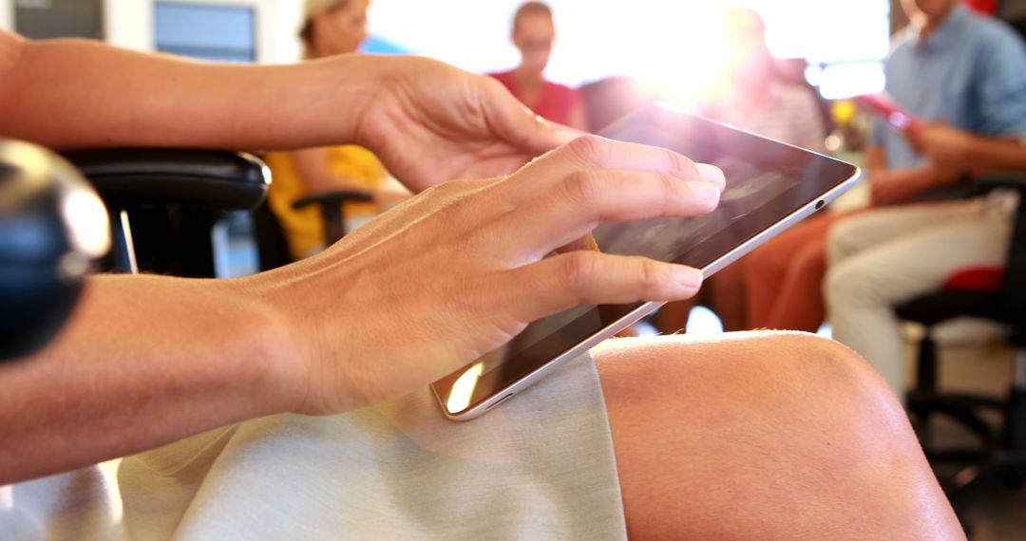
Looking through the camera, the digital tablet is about 0.72 m away.
